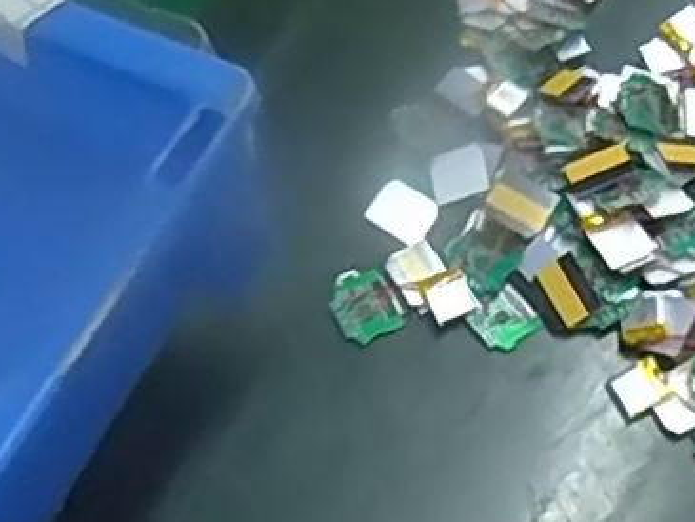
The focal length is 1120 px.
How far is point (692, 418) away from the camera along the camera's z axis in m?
0.349

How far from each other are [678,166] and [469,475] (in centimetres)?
12.7

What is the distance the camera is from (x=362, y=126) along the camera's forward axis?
41.3cm

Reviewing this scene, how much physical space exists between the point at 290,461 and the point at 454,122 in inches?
5.19

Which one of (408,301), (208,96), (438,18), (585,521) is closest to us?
(208,96)

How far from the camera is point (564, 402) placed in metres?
0.360

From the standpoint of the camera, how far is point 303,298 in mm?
381

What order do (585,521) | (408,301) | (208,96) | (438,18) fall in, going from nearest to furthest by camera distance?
(208,96)
(585,521)
(408,301)
(438,18)

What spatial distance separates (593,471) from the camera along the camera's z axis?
1.149 ft

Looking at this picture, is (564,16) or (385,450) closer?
(385,450)

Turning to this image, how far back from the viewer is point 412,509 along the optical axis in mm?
354

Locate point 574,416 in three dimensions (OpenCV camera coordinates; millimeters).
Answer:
(72, 49, 358)

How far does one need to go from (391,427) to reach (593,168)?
10.9cm

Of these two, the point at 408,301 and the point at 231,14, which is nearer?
the point at 408,301

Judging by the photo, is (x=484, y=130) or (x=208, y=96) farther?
(x=484, y=130)

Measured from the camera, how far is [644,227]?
0.368 meters

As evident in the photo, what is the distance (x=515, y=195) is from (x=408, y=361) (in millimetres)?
67

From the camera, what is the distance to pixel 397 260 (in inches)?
15.01

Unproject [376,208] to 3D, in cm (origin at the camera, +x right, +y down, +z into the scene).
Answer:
(1.0, -1.8, 39.3)

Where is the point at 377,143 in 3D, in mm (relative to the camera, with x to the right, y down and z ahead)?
(11, -43, 408)

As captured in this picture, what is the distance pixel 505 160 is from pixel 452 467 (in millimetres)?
106

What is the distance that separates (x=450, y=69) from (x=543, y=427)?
13.8 cm

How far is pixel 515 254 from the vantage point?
14.79 inches
